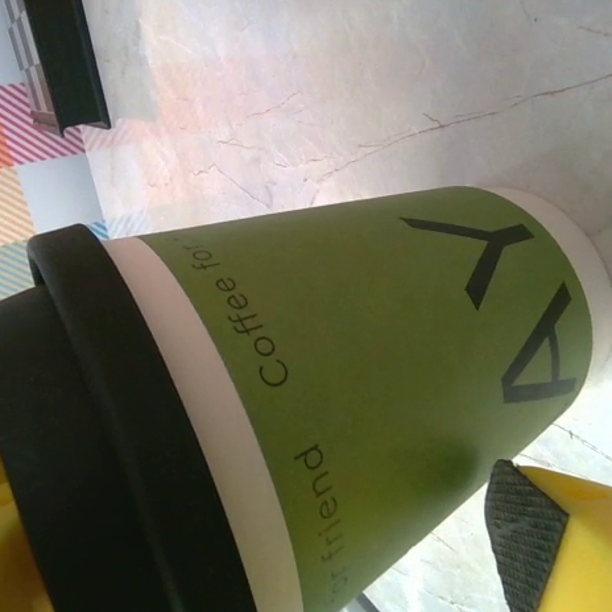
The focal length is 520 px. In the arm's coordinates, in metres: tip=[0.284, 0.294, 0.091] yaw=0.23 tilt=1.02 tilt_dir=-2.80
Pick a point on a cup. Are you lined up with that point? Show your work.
Cup: at (367, 404)
Spot straight below the gripper: (568, 343)
Offset right in the picture ~ 0.009 m, after correcting for the viewing angle (in raw pixels, the point is left of the landing spot)
Offset up in the picture ~ 0.025 m, after correcting for the viewing angle (in raw pixels, the point is below the landing spot)
Picture right, in the arm's axes = (cos(yaw), sin(yaw)) = (cos(0.23), sin(0.23)) = (0.974, 0.228)
Picture up, in the arm's axes = (-sin(yaw), cos(yaw)) = (-0.228, 0.974)
Move = offset right * picture right + offset up * picture up = 0.009 * (0.974, 0.228) + 0.025 * (-0.228, 0.974) = (0.003, 0.026) m
New position = tip + move = (0.284, 0.294) + (0.003, 0.026) = (0.287, 0.320) m
Distance to move = sqrt(0.003**2 + 0.026**2) = 0.026 m
Lined up (within 0.02 m)? 0.026 >= 0.02, so no
